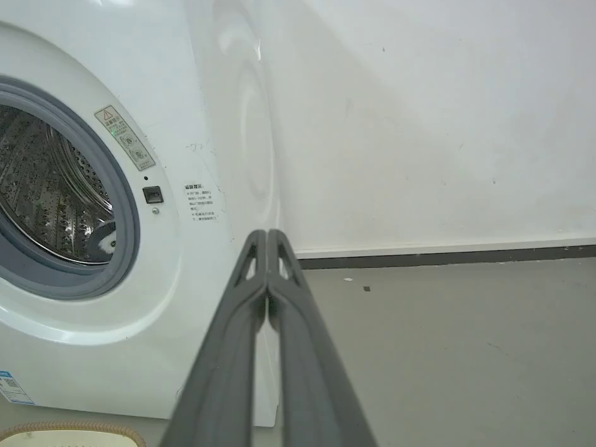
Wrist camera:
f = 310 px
Has the surface at x=453, y=432 got more than 30 cm of space between it and the camera? Return JSON.
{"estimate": true}

Quick check: how far is the surface at x=54, y=160 from the surface at x=175, y=333, in centimeters? Return JSON.
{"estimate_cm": 49.5}

Let me know the depth of the surface at x=175, y=333. (in centimeters) Return JSON.
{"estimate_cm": 45.7}

depth of the surface at x=569, y=89
(in centimeters) Return JSON.
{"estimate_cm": 76.8}

Estimate the distance between the camera and the surface at x=54, y=160. (in centimeters) Return JSON.
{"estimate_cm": 62.0}

camera to the surface at x=261, y=46 distance pls
(in centimeters) Return JSON.
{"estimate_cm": 73.7}

How far does the surface at x=573, y=341 lie from the point of view of this shot, in centimeters? Return JSON.
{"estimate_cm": 71.4}

